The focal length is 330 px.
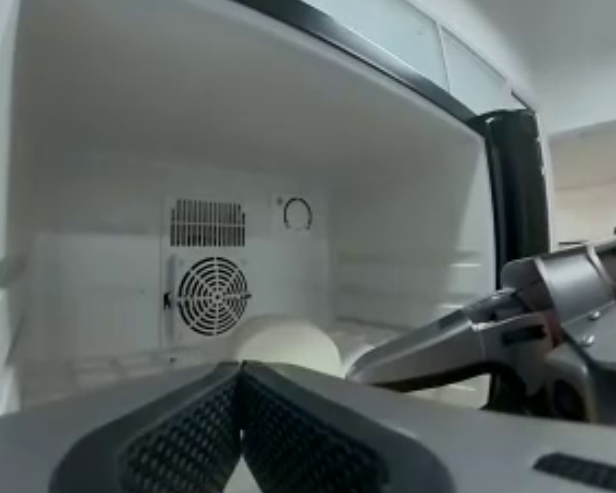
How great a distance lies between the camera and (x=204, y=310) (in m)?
0.302

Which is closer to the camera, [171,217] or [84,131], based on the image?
[84,131]

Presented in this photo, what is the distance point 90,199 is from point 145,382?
21.4 cm

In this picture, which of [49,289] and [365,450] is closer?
[365,450]

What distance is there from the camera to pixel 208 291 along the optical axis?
305 mm

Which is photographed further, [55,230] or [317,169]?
[317,169]

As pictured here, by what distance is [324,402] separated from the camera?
8.5 centimetres

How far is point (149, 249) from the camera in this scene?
0.896 feet

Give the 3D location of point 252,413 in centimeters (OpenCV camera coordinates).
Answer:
(-1.6, 5.5, 10.2)

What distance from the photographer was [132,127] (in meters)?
0.192

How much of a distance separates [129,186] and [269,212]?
6.25 inches

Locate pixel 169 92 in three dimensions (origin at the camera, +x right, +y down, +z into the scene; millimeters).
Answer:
(-73, -83, 154)

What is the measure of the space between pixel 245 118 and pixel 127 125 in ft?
0.264

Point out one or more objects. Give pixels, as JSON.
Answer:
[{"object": "food", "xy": [285, 347]}]

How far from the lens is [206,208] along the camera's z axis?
31.3 centimetres

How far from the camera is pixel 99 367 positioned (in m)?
0.238

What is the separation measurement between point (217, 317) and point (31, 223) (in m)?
0.188

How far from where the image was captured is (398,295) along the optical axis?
1.174 feet
